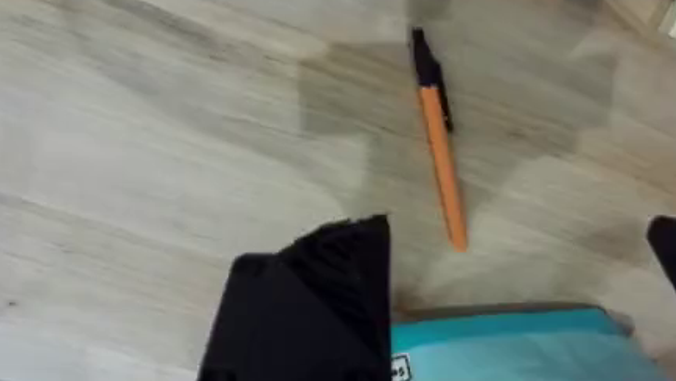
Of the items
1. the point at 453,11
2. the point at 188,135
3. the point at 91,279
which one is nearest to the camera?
the point at 453,11

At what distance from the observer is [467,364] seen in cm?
34.9

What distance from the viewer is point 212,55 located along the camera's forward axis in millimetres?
327

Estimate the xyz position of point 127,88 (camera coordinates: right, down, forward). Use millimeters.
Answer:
(-117, -57, 334)

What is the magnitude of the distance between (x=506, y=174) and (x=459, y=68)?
0.076 meters

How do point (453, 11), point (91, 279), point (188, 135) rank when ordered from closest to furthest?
point (453, 11) < point (188, 135) < point (91, 279)

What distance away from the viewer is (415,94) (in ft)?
1.100

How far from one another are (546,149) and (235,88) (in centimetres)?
19.3

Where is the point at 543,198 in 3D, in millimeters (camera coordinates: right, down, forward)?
(135, 5, 362)

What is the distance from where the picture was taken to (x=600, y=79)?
0.332 m

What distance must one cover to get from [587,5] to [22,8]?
30.9cm

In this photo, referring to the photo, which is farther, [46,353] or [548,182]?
[46,353]

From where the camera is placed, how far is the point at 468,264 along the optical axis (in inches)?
14.92

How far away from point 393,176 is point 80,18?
0.194 meters

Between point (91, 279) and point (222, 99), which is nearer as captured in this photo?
point (222, 99)

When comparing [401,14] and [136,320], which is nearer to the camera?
[401,14]

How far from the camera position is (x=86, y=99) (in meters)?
0.336

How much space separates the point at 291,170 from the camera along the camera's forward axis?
35.3 centimetres

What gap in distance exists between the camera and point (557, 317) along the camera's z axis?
14.88 inches

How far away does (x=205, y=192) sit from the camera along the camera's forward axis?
1.173 feet

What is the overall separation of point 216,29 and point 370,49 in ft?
0.280

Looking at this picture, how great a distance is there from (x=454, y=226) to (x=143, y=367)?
23.4 centimetres

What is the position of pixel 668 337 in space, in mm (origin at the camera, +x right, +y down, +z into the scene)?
(247, 110, 405)
